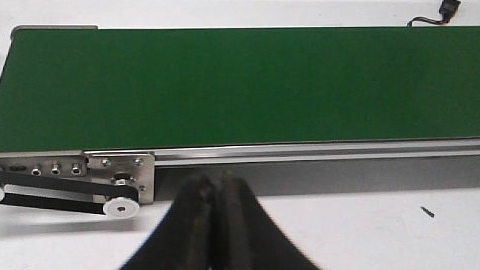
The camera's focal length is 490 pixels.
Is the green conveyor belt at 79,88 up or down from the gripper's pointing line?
Down.
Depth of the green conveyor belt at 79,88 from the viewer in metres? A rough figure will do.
0.42 m.
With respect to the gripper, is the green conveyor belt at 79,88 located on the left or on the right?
Left.
